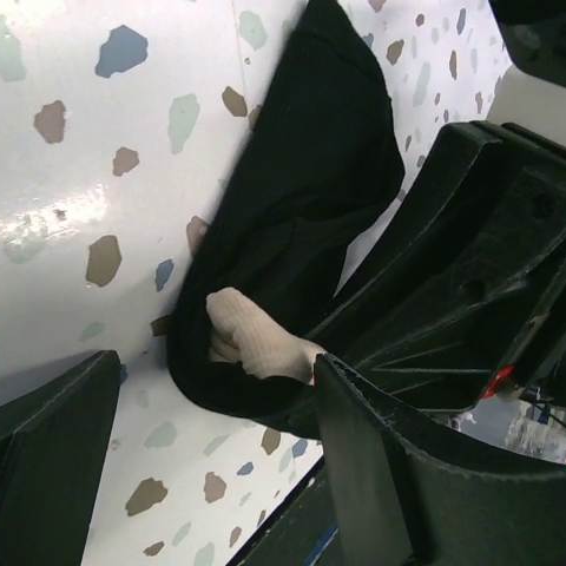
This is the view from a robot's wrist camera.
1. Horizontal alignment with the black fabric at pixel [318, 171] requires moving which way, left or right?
Right.
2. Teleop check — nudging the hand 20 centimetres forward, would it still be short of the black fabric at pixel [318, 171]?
Nope.
